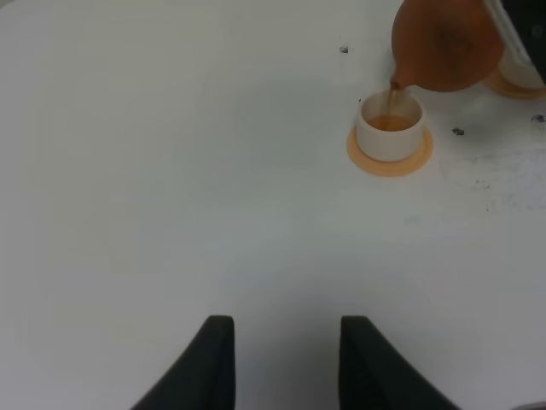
- Going by depth from the camera, is the surface at (42, 234) the nearer one relative to the surface at (317, 72)?
(a) Yes (b) No
- a
- If I'm looking through this camera, how far away is the surface at (253, 158)?
(a) 15 centimeters (b) 22 centimeters (c) 32 centimeters (d) 46 centimeters
- d
- Which of the surface at (160, 292) and the surface at (102, 128) is at the greater distance from the camera?
(a) the surface at (160, 292) (b) the surface at (102, 128)
- b
- Can you tell how far the surface at (98, 276) is from the camera?
(a) 40 centimeters (b) 72 centimeters (c) 22 centimeters
- a
- Does the gap between the lens and the surface at (532, 145) exceed 90 centimeters?
(a) No (b) Yes
- a
- Estimate the distance that separates the surface at (532, 145) and the surface at (102, 128).
(a) 69 centimeters (b) 39 centimeters
- b
